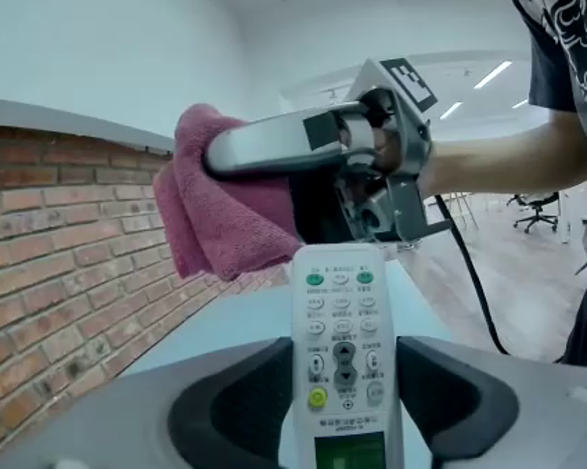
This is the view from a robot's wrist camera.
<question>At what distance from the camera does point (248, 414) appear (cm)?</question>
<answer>~7.0 cm</answer>
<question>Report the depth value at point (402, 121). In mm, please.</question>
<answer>~108 mm</answer>
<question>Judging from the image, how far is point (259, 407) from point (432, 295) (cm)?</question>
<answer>~188.4 cm</answer>
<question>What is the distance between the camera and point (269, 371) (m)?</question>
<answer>~0.083 m</answer>
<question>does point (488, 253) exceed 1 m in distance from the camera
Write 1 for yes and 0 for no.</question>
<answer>1</answer>
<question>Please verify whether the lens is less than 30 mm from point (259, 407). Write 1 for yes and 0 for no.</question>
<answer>0</answer>
